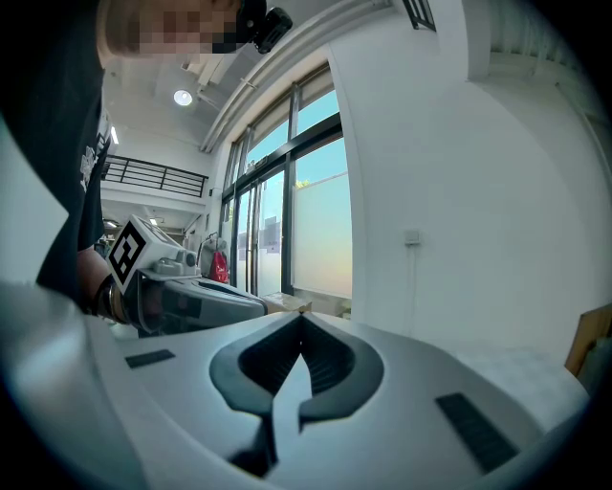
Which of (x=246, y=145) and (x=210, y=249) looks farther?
(x=246, y=145)

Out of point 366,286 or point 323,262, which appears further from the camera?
point 323,262

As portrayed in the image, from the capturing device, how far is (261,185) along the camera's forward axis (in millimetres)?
2224

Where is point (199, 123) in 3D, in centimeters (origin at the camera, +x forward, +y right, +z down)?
(291.5, -307.0, -341.8)

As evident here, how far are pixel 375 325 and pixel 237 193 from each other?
9.890 feet

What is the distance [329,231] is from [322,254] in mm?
244

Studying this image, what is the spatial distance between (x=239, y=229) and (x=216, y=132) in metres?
2.906

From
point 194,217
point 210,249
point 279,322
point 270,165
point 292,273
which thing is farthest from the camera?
point 194,217

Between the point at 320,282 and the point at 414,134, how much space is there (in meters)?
1.482

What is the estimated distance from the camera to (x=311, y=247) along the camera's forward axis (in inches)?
61.30

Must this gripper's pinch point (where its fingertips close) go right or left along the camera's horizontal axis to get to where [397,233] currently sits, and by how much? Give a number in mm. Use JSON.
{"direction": "right", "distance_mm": 544}

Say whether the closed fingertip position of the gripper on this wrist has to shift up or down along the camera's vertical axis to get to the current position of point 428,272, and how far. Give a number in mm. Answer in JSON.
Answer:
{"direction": "down", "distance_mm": 113}

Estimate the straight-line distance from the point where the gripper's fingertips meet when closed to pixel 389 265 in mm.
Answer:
838

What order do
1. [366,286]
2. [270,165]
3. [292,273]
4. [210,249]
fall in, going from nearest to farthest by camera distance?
1. [366,286]
2. [292,273]
3. [270,165]
4. [210,249]

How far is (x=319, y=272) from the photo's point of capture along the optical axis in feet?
4.850

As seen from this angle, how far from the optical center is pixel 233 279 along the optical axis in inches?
99.55

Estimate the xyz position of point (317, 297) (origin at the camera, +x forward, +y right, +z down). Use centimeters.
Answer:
(162.4, 15.3, 65.6)

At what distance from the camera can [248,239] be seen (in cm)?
227.3

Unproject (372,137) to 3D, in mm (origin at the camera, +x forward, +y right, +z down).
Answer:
(850, 487, -750)

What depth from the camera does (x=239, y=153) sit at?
2.993m

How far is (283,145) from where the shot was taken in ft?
5.905

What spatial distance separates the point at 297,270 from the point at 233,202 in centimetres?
203.9

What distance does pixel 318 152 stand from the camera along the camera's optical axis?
5.115ft

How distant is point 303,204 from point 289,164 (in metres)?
0.610

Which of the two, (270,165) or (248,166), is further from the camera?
(248,166)

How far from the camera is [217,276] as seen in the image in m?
2.178

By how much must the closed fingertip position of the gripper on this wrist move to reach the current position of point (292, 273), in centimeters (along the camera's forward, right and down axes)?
(160.5, -14.8, 33.3)
